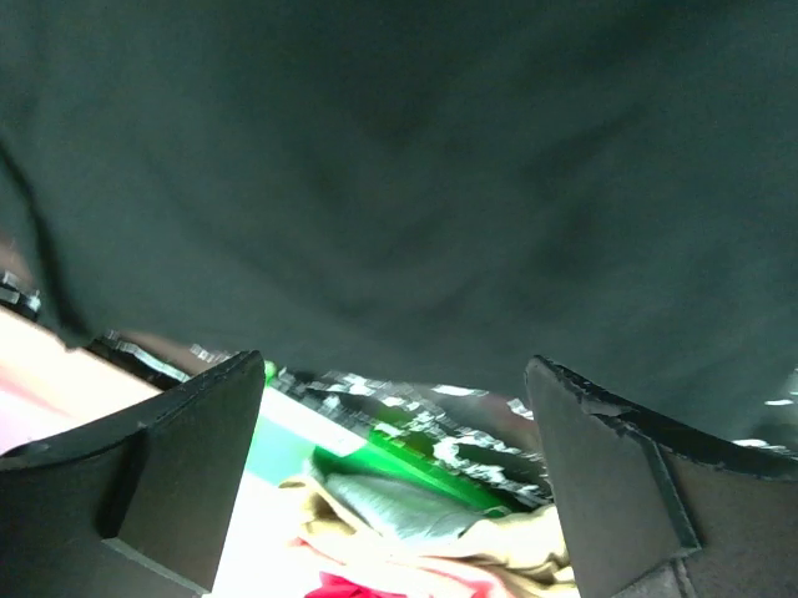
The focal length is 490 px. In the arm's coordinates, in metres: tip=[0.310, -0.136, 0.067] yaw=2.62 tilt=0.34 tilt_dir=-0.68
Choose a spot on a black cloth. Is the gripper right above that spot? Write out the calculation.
Black cloth: pixel (408, 189)
Going straight down, the gripper lands at: (445, 252)
Gap right in the image ≈ -0.015 m
Gap up in the image ≈ 0.025 m
Image right, in the arm's axes = (cos(yaw), sin(yaw)) = (cos(2.62), sin(2.62)) = (-0.867, 0.498)
Image up, in the arm's axes = (-sin(yaw), cos(yaw)) = (-0.498, -0.867)
Move = gap right × image right + gap up × image up = -0.015 × (-0.867, 0.498) + 0.025 × (-0.498, -0.867) = (0.001, -0.029) m
Target = tip + move = (0.310, -0.136) + (0.001, -0.029) = (0.311, -0.165) m
Distance to move = √(0.001² + (-0.029)²) = 0.029 m
Lined up (within 0.02 m)? 0.029 ≥ 0.02, so no
